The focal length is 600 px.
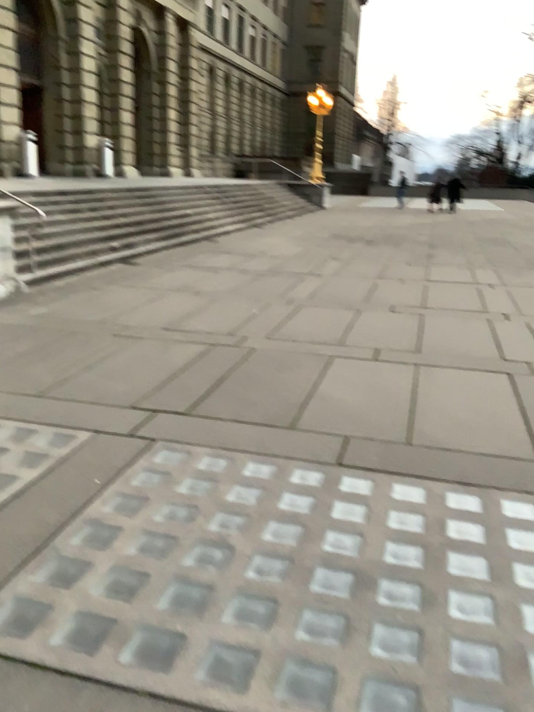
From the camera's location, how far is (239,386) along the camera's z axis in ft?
14.9

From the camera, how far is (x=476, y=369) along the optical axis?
492cm

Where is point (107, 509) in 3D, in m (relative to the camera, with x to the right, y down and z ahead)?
(-0.76, 0.73, 2.86)

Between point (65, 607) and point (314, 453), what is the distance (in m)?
1.66

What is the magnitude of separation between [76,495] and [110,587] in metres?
0.73

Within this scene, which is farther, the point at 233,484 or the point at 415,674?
the point at 233,484

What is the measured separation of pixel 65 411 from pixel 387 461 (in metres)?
2.13

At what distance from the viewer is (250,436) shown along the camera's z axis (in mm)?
3714

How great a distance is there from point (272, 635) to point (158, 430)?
1844mm

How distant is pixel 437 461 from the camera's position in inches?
134

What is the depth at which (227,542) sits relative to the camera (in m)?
2.65

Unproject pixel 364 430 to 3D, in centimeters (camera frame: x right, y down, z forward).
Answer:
(63, 48, 383)

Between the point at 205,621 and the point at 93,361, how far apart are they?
3.15m

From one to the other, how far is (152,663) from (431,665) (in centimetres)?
94

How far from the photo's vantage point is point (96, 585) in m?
2.36

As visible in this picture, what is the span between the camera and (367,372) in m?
4.86

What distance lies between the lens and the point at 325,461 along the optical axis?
337cm

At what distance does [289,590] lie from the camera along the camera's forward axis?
2357 millimetres

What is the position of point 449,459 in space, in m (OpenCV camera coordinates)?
(1.04, 0.59, 3.44)
